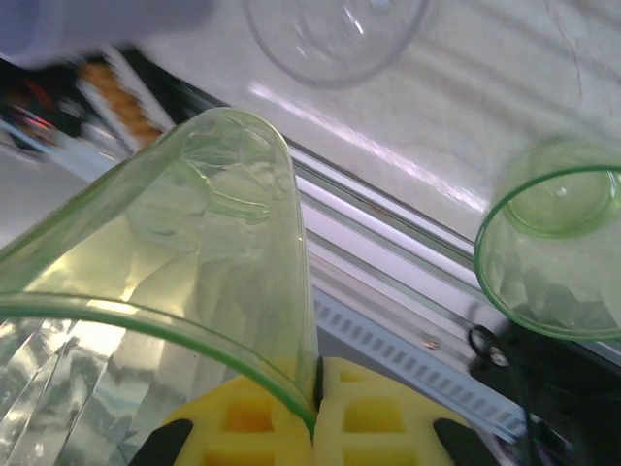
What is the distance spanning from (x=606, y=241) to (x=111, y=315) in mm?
276

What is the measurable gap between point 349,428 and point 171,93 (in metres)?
0.306

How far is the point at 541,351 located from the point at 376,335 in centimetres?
12.6

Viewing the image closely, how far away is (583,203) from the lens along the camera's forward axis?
0.746 ft

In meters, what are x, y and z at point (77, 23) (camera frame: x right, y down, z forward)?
(-0.110, -0.101, 0.181)

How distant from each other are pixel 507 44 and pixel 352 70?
0.091 metres

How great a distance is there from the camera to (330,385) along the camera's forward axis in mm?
74

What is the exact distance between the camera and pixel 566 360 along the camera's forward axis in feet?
0.893

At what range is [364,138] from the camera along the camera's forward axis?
0.875 feet

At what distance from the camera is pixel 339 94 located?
0.854 ft

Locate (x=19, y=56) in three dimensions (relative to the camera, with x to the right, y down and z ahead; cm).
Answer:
(-13.8, -8.6, 18.3)

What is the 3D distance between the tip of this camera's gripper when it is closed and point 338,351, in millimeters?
288

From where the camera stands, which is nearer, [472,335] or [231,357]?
[231,357]

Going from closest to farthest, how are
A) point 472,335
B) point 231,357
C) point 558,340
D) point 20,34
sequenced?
1. point 231,357
2. point 20,34
3. point 558,340
4. point 472,335

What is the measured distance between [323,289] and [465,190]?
0.148m

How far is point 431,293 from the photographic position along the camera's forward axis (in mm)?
298

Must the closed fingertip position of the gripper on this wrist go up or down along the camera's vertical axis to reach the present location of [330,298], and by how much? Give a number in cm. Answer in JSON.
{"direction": "down", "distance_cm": 2.2}

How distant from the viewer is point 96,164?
15.40 inches

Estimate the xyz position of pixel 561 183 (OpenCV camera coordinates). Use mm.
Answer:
(154, -30, 228)

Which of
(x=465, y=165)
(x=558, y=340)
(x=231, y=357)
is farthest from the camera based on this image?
(x=558, y=340)

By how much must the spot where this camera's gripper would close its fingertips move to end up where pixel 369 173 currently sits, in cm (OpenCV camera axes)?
(4.4, -7.9, 18.4)

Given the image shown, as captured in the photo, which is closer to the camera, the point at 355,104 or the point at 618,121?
the point at 618,121

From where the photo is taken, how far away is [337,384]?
75 mm

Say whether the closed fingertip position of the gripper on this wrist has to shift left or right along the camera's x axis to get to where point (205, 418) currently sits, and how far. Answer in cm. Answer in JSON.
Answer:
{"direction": "left", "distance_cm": 1.8}

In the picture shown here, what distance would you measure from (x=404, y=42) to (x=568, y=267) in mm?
179

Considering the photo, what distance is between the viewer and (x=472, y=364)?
307 mm
